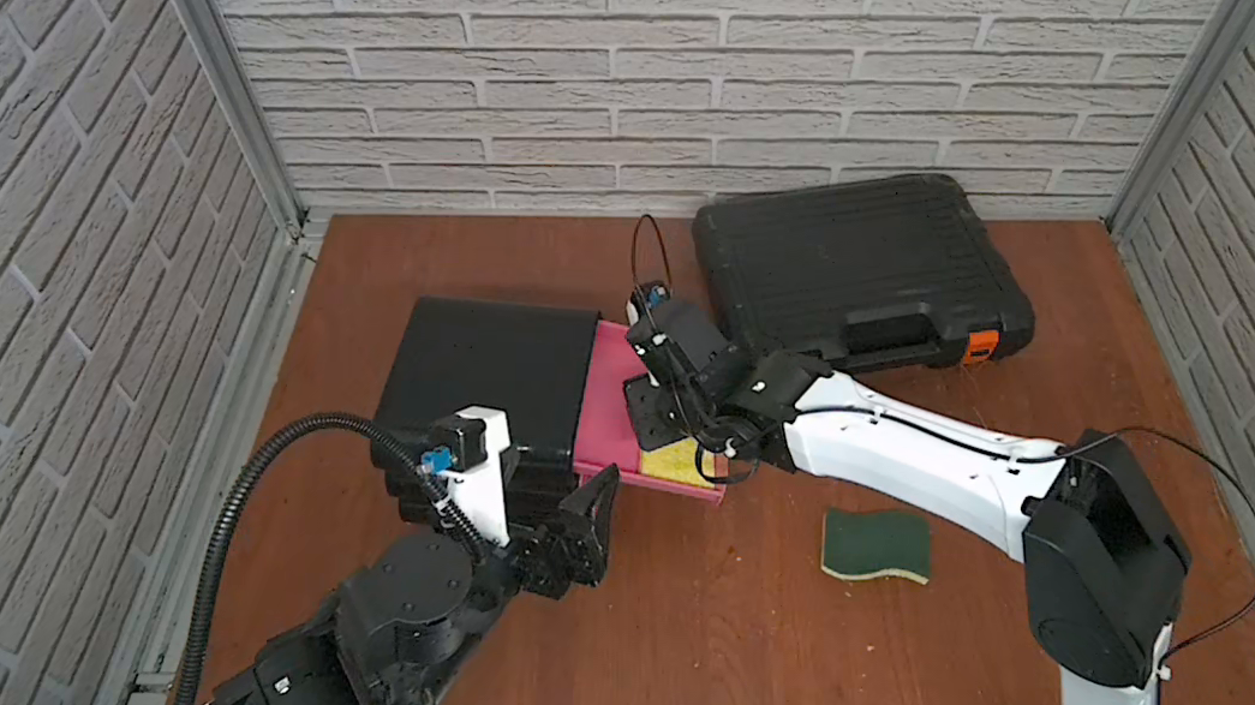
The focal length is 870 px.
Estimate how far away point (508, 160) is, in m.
1.205
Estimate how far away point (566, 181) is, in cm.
123.4
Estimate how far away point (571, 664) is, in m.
0.851
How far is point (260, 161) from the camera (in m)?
1.163
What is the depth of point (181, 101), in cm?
100.2
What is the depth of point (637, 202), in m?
1.256
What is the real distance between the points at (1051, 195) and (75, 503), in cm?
124.2
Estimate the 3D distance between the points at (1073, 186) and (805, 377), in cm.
79.0
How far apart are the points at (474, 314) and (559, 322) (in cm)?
9.0
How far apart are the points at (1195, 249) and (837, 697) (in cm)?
72.9
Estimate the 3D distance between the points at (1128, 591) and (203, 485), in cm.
96.2
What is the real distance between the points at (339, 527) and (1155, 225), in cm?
111.8
